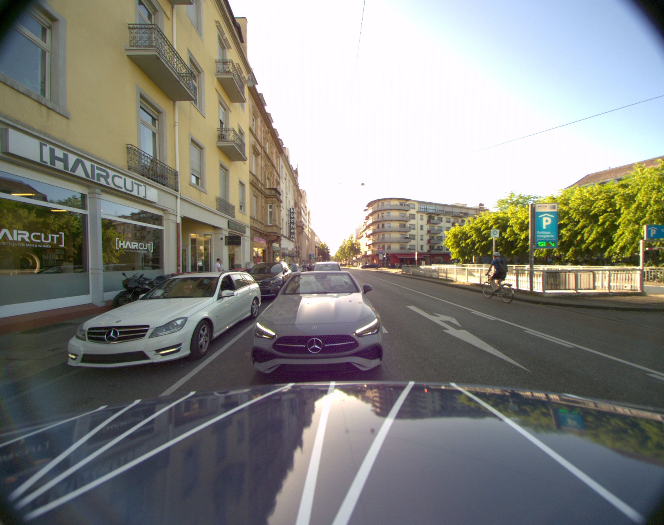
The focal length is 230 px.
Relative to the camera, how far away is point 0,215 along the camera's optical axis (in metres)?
8.41

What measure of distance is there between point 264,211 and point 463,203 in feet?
246

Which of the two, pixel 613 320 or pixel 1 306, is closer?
pixel 1 306

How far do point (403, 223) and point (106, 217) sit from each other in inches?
2435

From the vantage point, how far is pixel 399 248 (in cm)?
6149

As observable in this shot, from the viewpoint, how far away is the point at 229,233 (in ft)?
51.6

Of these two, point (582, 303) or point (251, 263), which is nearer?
point (582, 303)

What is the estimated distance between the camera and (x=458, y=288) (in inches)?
558

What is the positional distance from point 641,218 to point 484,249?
1482 cm

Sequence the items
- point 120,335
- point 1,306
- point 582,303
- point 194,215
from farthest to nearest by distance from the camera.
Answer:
point 194,215 → point 582,303 → point 1,306 → point 120,335

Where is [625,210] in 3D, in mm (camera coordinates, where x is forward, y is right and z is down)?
(15127, 18948, -3531)

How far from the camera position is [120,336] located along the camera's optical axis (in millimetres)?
3266

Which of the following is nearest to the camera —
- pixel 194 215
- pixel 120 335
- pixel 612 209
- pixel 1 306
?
pixel 120 335

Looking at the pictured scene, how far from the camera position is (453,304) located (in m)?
9.07

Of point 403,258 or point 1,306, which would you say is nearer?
point 1,306

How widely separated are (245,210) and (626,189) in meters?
27.3

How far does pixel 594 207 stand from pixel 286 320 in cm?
2523

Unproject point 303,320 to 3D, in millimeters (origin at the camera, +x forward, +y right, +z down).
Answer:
(3260, -409, 766)

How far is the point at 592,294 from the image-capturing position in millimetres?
11210

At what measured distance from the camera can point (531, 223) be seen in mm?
10254

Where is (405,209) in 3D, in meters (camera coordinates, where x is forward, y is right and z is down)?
(61.89, 19.06, -14.62)

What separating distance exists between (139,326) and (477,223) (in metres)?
35.7

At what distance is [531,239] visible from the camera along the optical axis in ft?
33.5
